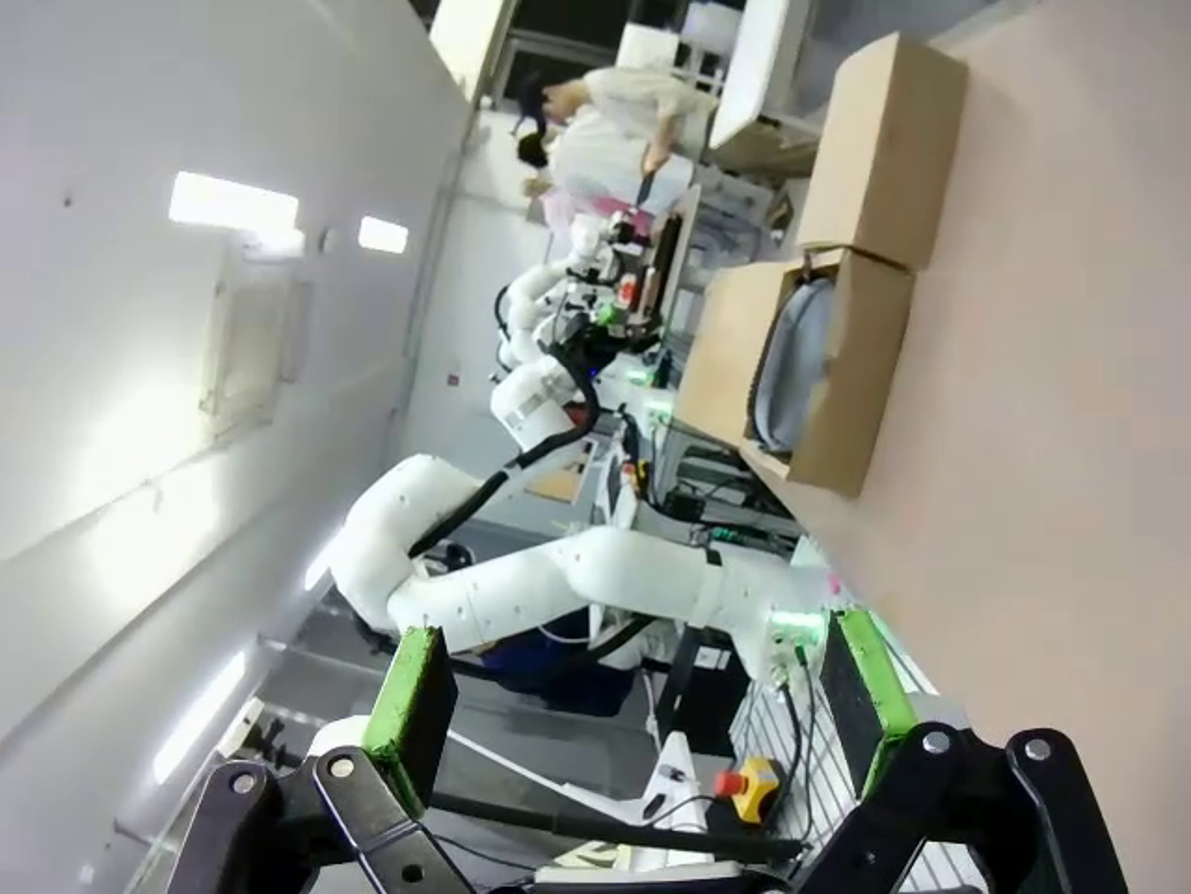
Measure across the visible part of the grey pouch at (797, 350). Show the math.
True size ≈ 20.0 cm
Edges: (766, 448), (821, 278)
Size in pixels = sqrt((821 - 766)^2 + (448 - 278)^2) = 179 px
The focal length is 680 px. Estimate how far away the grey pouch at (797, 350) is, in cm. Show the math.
Distance = focal length * true size / size in pixels = 680 * 20.0 / 179 = 76.0 cm
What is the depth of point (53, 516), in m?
1.651
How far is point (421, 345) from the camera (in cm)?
515.8
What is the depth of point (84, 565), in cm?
184.0
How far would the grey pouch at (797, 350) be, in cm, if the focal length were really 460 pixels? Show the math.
Distance = focal length * true size / size in pixels = 460 * 20.0 / 179 = 51.4 cm
